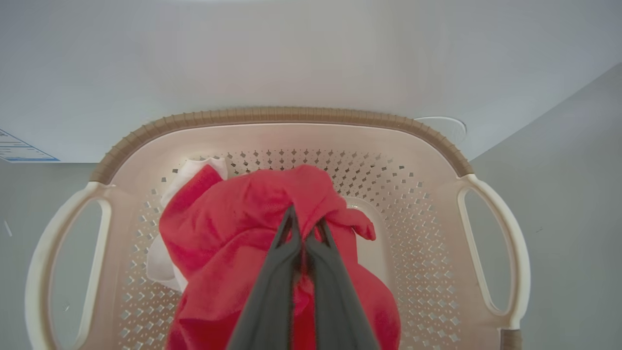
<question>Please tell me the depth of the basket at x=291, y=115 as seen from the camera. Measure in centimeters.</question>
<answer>I'd say 19.1 centimeters.</answer>
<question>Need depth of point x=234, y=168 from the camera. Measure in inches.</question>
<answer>Approximately 9.4 inches.</answer>
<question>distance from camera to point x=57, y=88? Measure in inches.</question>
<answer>Looks like 6.0 inches.</answer>
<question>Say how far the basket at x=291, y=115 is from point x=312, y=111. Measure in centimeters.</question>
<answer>It's about 1.7 centimeters.</answer>
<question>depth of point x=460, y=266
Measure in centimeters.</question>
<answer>Maybe 16.5 centimeters.</answer>
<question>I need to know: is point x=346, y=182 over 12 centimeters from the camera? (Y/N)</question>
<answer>Y</answer>
